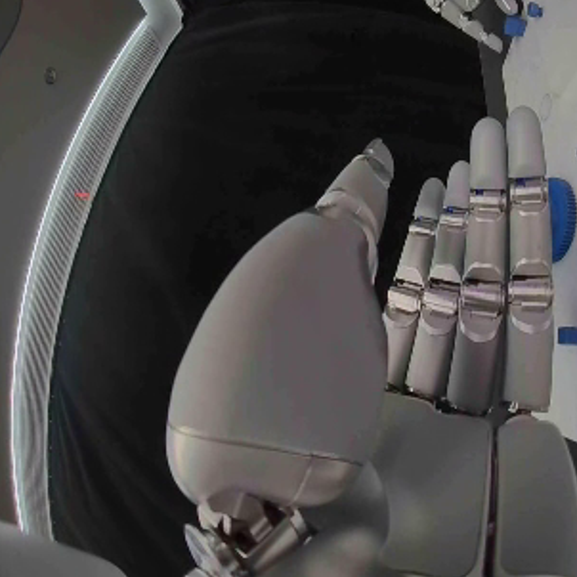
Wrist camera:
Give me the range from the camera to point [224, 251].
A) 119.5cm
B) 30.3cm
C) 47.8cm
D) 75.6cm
D
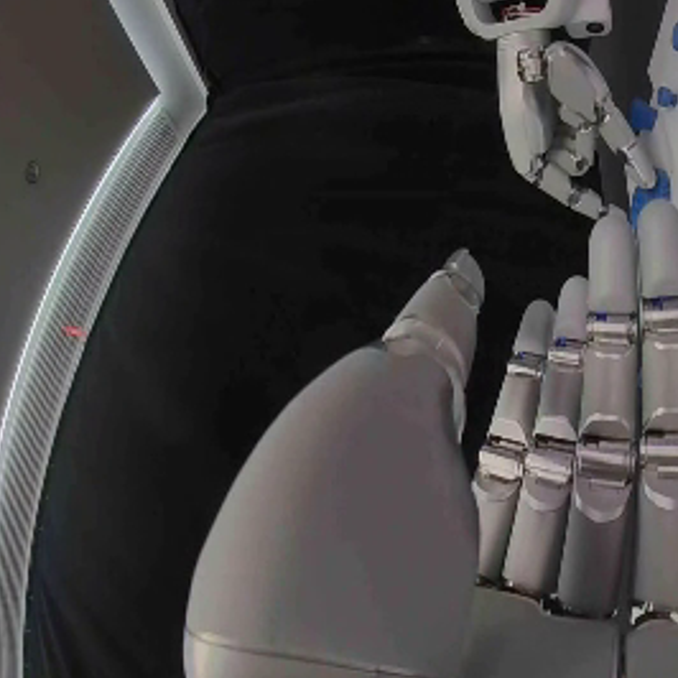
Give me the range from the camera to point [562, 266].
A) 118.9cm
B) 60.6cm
B
